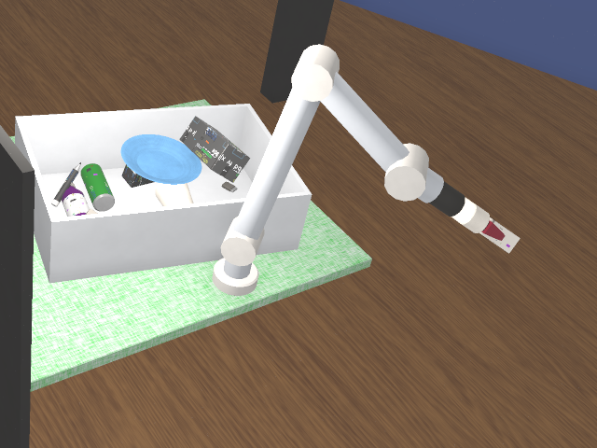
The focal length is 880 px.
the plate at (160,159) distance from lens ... 2.12 m
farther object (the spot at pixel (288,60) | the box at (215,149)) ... The spot at pixel (288,60)
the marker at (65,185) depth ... 2.09 m
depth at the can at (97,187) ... 2.11 m
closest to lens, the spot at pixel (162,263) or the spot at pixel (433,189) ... The spot at pixel (433,189)
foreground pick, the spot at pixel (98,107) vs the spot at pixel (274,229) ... The spot at pixel (274,229)
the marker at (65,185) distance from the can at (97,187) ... 0.07 m
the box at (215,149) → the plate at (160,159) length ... 0.16 m
